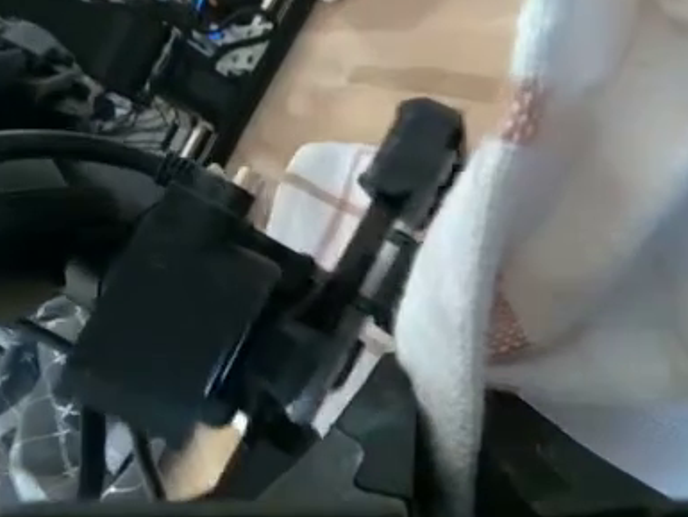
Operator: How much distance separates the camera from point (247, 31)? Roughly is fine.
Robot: It's about 57 cm away.
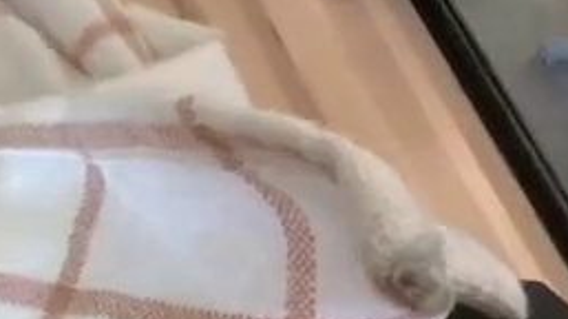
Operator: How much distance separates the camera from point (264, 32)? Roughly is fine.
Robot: It's about 42 cm away.
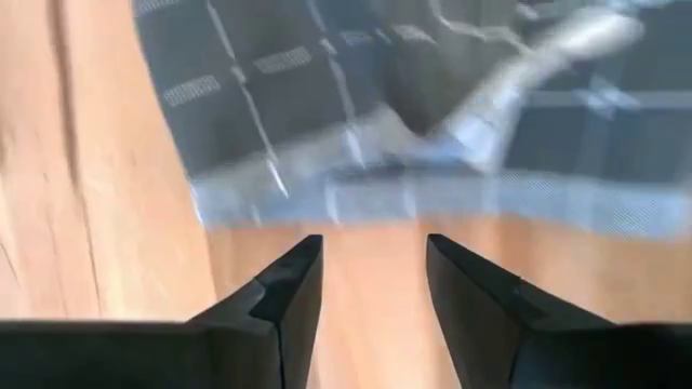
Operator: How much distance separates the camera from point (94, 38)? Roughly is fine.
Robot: It's about 14 cm away.
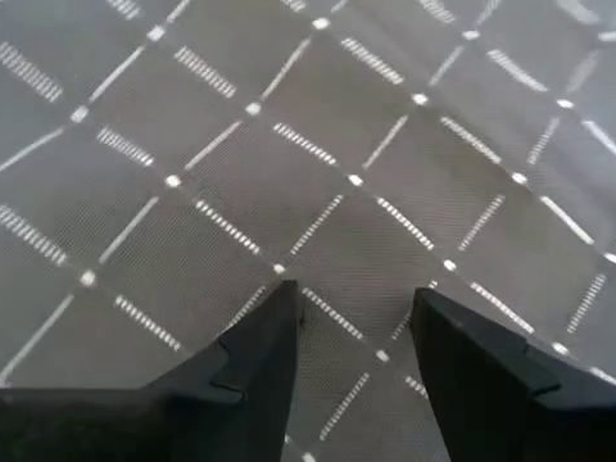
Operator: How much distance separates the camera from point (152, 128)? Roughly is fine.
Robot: It's about 11 cm away.
